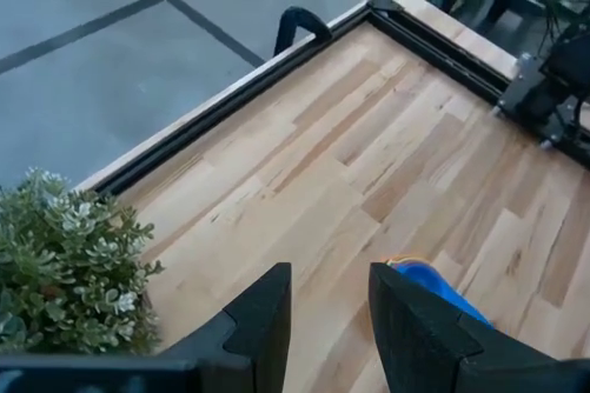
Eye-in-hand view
[INFO] the plant at pixel x=34, y=274 horizontal side vs hand: left
[INFO] gripper approach distance the plant at pixel x=34, y=274: 9.7 cm
